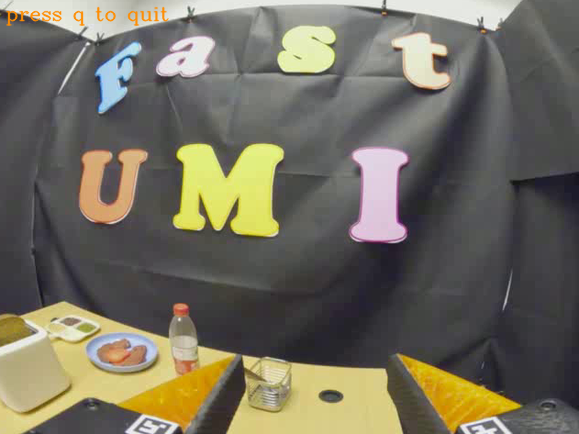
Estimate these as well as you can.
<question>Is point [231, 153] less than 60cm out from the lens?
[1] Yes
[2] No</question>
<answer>2</answer>
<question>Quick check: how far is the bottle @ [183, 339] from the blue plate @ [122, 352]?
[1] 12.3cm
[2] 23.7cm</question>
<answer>2</answer>
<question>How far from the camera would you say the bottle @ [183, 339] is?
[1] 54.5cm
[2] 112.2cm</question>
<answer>1</answer>
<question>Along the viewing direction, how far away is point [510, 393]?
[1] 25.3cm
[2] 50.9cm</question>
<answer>2</answer>
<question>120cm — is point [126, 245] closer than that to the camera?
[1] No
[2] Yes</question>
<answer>2</answer>
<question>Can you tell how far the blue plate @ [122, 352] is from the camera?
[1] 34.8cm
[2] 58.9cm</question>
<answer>2</answer>
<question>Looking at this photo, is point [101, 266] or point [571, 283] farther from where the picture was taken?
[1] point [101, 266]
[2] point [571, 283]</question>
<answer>1</answer>
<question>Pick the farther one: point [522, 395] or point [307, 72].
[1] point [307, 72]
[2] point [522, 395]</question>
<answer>1</answer>
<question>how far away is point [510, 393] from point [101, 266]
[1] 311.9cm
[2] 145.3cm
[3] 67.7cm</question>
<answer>2</answer>
